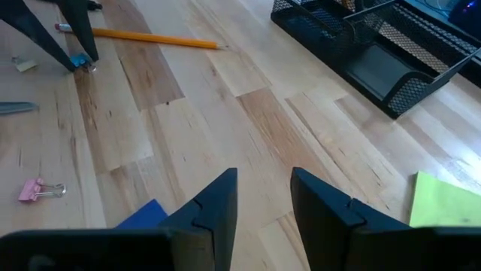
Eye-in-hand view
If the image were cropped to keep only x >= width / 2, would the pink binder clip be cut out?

Yes

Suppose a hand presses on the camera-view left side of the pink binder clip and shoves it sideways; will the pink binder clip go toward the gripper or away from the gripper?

Toward the gripper

